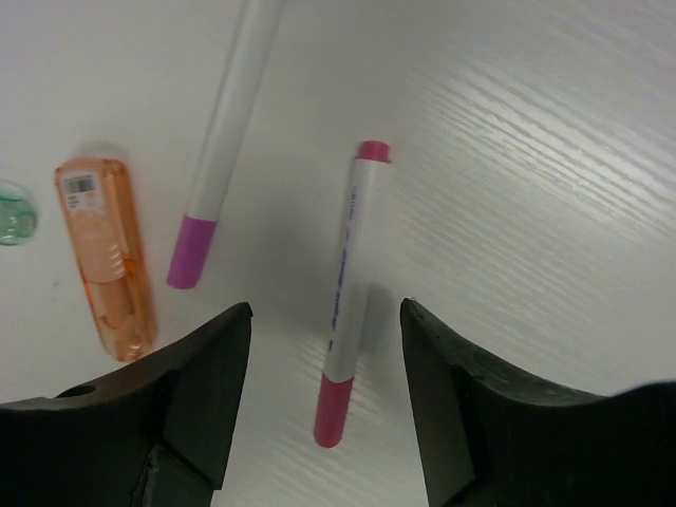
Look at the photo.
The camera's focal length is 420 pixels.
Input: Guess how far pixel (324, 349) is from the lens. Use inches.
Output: 6.7 in
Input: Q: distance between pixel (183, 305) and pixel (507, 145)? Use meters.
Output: 0.142 m
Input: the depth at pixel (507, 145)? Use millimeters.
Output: 150 mm
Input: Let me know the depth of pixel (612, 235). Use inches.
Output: 5.9 in
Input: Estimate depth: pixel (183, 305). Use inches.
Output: 6.9 in
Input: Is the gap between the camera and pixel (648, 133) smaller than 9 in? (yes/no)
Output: Yes
